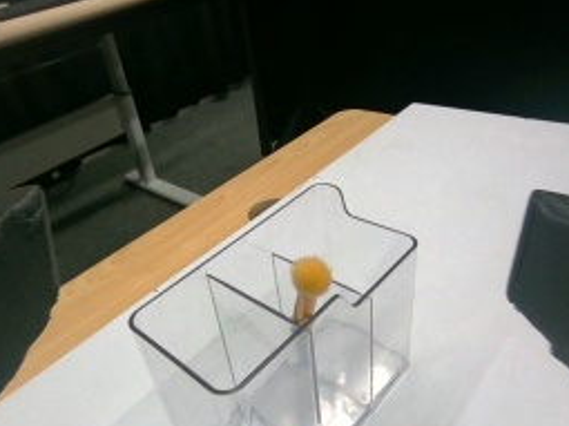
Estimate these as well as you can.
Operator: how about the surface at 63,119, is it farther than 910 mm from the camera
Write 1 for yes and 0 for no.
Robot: 1
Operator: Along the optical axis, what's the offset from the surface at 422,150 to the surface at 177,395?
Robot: -313 mm
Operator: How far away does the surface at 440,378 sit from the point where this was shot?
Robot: 273 mm
